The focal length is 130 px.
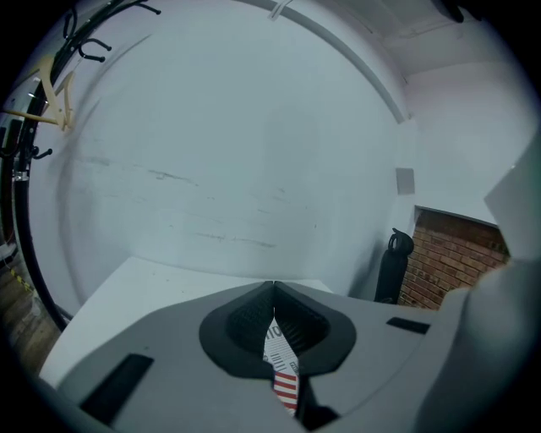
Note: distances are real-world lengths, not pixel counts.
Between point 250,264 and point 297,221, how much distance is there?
24.2cm

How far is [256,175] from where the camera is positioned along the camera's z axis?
40.4 cm

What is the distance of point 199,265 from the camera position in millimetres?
386

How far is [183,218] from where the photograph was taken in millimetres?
346

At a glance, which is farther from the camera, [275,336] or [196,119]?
[196,119]

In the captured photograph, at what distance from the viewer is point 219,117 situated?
1.061 feet

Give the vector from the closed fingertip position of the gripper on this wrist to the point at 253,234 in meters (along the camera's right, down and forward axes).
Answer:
(-0.073, 0.008, 0.328)

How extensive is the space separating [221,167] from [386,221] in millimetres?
1179

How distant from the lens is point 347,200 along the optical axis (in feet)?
1.909

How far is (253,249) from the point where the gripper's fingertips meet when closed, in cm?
35.2

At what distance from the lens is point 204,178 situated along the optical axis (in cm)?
34.9

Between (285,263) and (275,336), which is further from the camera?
(285,263)

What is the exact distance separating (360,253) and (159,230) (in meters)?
1.044

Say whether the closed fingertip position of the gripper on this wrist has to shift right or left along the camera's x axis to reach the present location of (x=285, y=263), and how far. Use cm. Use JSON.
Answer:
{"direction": "right", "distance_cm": 4.7}

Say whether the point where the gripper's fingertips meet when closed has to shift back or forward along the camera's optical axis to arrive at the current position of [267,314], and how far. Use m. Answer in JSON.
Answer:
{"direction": "back", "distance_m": 0.019}

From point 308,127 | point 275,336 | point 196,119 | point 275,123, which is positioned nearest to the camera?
point 275,336

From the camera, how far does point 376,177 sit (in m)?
0.662

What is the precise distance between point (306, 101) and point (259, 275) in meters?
0.733

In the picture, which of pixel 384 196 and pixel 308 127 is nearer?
pixel 308 127

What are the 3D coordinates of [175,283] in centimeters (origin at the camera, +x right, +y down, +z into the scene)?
(-27.5, 19.0, 28.9)

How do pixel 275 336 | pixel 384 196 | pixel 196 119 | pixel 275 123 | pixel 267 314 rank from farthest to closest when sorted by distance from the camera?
1. pixel 384 196
2. pixel 275 123
3. pixel 196 119
4. pixel 275 336
5. pixel 267 314

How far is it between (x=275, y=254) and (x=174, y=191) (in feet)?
1.353

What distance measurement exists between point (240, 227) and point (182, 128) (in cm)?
36.6

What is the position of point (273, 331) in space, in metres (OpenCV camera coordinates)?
(0.003, 0.253, 0.226)

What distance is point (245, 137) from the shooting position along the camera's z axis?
1.201 ft

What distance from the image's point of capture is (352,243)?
0.668 metres

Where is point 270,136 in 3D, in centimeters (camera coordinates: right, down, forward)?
(-0.6, -27.4, 39.2)
